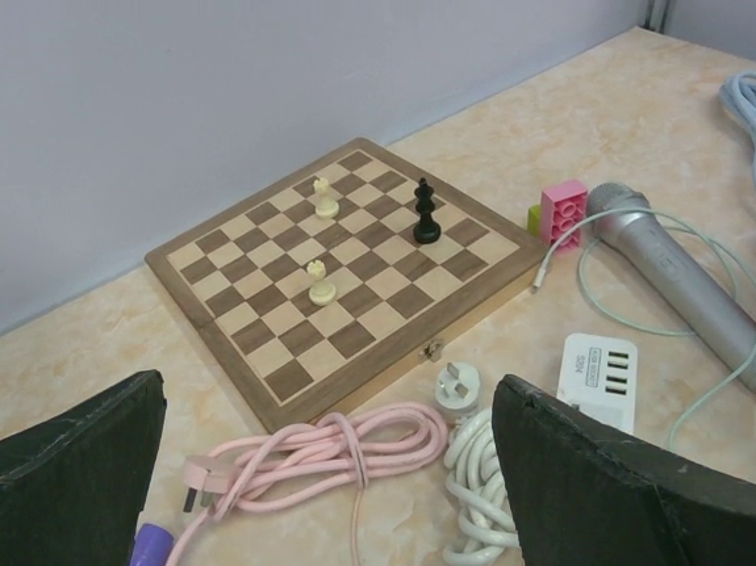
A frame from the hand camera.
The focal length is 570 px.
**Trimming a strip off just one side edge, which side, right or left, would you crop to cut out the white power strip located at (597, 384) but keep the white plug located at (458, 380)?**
Right.

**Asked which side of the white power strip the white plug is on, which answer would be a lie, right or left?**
Right.

